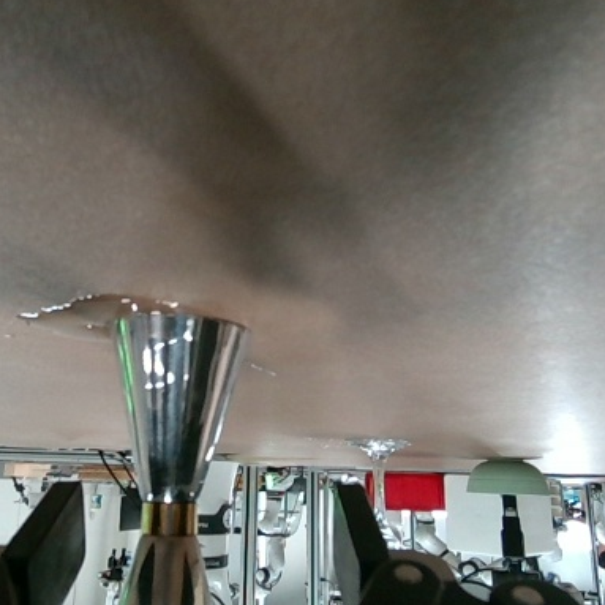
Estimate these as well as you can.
What left-right shift would put the TCP in line with the jigger near 176,408? A rough figure will do. Tell me briefly.
Answer: 8 mm left or so.
I want to know how far the jigger near 176,408 is from the camera. A rough figure will do. Tell me briefly.
Answer: Depth: 164 mm.
